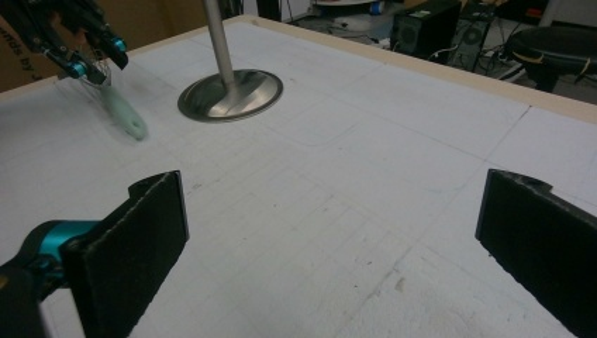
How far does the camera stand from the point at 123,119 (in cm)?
37.4

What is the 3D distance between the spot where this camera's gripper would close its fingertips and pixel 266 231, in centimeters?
14.4

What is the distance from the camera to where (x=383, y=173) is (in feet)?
0.93

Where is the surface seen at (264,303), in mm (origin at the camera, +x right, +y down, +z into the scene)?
(-22, 89, 202)

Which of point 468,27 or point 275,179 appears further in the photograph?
point 468,27

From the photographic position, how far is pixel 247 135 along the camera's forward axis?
350 mm

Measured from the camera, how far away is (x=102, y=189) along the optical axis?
0.992 ft

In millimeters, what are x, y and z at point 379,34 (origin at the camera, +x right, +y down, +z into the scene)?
(544, -895, 2014)

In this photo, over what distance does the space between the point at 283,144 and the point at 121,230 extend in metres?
0.28

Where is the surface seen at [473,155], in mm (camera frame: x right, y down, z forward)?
(169, -14, 291)

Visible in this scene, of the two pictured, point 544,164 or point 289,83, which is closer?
point 544,164

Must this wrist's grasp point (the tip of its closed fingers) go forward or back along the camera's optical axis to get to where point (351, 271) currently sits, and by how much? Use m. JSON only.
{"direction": "forward", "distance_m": 0.101}

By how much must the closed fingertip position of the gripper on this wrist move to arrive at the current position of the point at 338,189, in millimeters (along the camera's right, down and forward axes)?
(28, 9, 162)

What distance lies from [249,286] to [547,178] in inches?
10.34

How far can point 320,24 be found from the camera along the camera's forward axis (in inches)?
88.62

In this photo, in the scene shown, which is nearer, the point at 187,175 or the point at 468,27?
the point at 187,175

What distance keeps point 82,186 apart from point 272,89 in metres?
0.25

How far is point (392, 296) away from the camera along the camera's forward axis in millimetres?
197

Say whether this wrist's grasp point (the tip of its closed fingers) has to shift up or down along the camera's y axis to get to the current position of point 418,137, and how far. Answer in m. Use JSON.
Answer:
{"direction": "up", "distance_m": 0.042}

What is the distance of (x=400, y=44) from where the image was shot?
156.6cm

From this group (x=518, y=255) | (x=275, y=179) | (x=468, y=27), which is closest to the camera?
(x=518, y=255)

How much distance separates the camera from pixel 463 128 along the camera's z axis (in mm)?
325

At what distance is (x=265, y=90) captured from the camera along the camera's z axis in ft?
1.37

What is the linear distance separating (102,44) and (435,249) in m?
0.43

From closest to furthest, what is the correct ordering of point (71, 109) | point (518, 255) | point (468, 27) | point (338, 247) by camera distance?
1. point (518, 255)
2. point (338, 247)
3. point (71, 109)
4. point (468, 27)

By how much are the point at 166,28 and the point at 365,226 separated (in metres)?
1.48

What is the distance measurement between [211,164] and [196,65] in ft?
0.91
